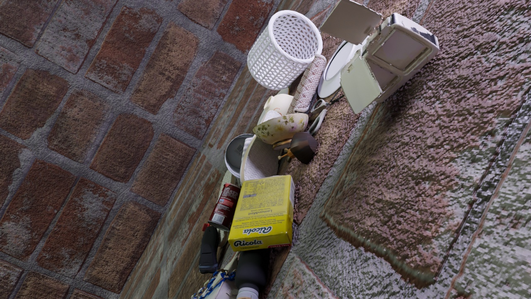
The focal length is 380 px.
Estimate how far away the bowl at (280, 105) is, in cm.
118.7
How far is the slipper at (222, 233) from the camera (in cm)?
118.6
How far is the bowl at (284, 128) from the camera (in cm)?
95.6
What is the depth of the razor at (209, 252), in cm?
108.5
